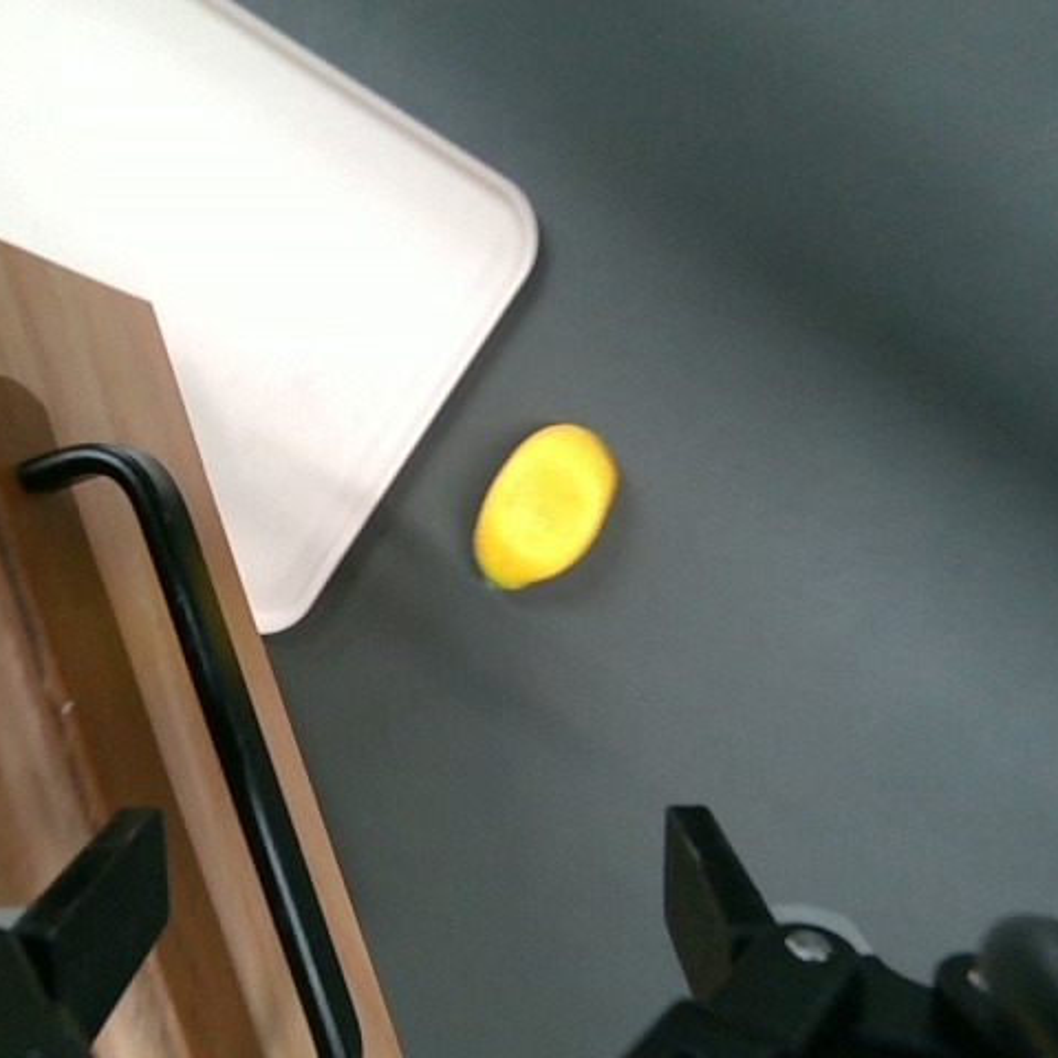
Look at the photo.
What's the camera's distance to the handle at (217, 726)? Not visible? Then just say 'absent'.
16.6 centimeters from the camera.
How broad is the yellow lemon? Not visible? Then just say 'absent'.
5.5 centimeters, roughly.
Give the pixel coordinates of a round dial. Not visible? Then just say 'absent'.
absent
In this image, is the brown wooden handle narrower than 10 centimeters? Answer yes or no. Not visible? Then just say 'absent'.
absent
